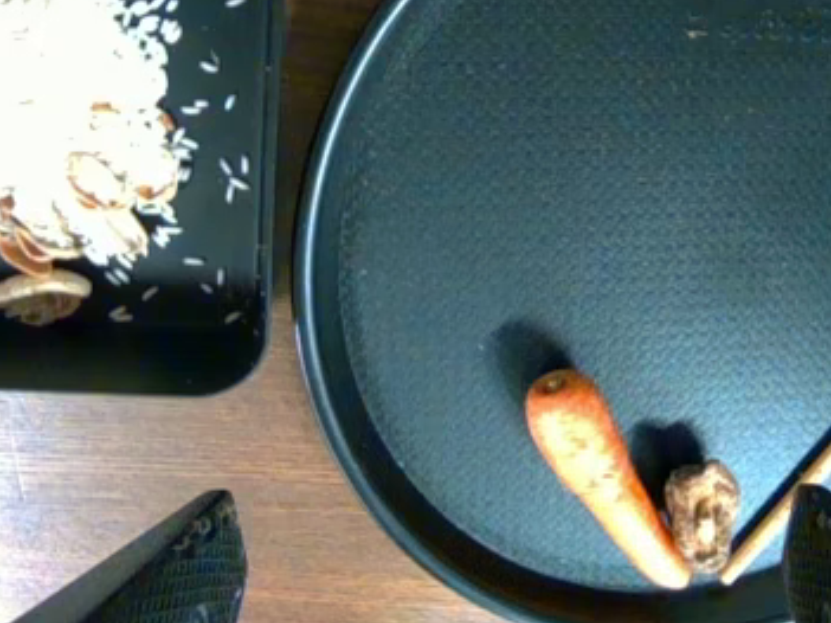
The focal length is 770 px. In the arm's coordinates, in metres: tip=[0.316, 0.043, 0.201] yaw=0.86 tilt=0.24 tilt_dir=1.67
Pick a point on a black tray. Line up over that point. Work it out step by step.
Black tray: at (746, 62)
Going straight down, the gripper lands at: (430, 193)
Error right in the image ≈ 0.123 m
Error up in the image ≈ 0.048 m
Image right, in the arm's axes = (cos(yaw), sin(yaw)) = (cos(0.86), sin(0.86)) = (0.652, 0.758)
Image up, in the arm's axes = (-sin(yaw), cos(yaw)) = (-0.758, 0.652)
Move = error right × image right + error up × image up = 0.123 × (0.652, 0.758) + 0.048 × (-0.758, 0.652) = (0.044, 0.125) m
Goal = tip + move = (0.316, 0.043) + (0.044, 0.125) = (0.360, 0.168) m
Distance to move = √(0.044² + 0.125²) = 0.133 m
Lined up already (within 0.02 m)? 0.133 ≥ 0.02, so no
